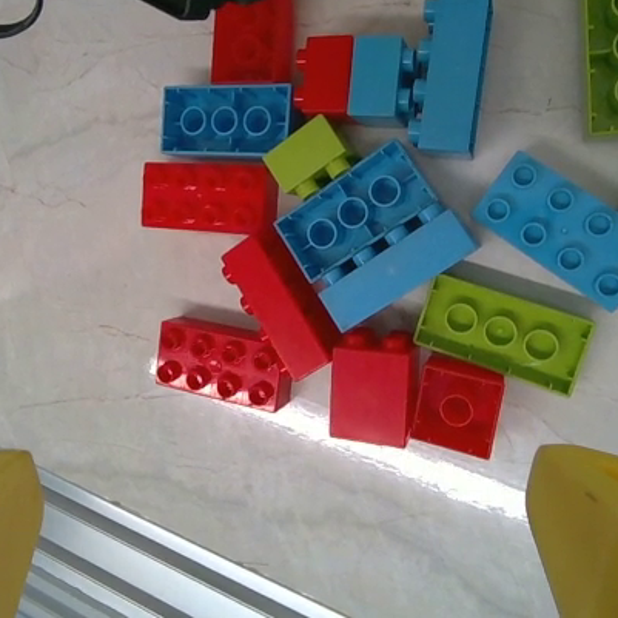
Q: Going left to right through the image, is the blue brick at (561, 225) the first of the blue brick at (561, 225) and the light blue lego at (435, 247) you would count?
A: No.
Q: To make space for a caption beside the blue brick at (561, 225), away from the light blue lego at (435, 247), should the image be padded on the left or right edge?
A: Right.
